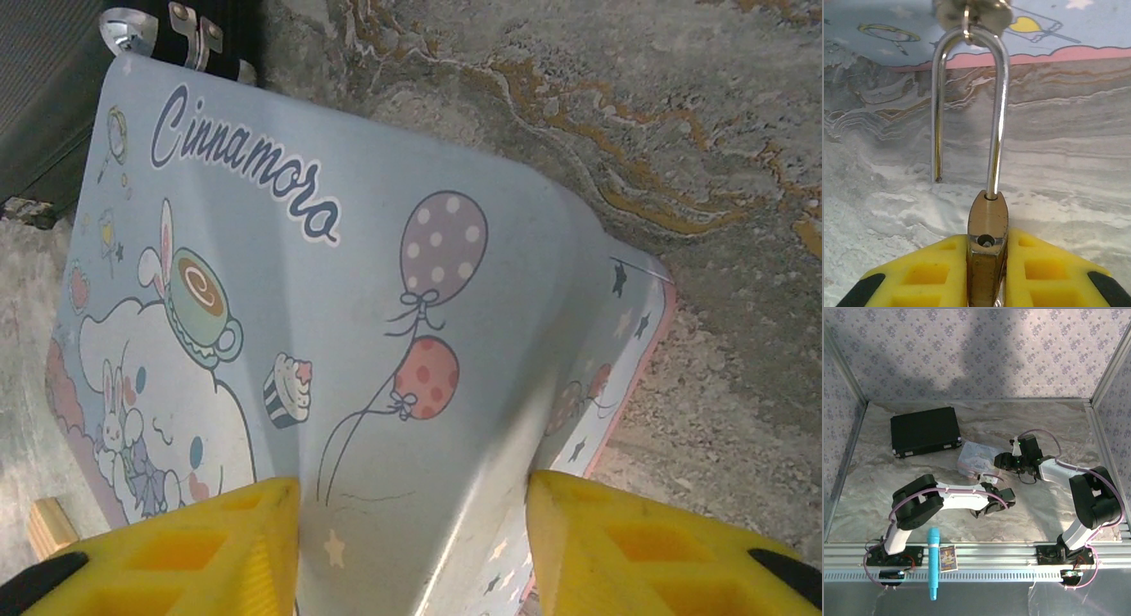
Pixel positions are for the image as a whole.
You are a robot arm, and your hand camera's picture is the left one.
The point at (419, 279) lies at roughly 7.9 cm from the camera.
The distance between the lens and the point at (392, 373) is 8.1 cm.
The tin at (385, 321) is at a depth of 8.2 cm.
By my estimate, the tan wooden cube at (52, 526) is 35.5 cm from the camera.
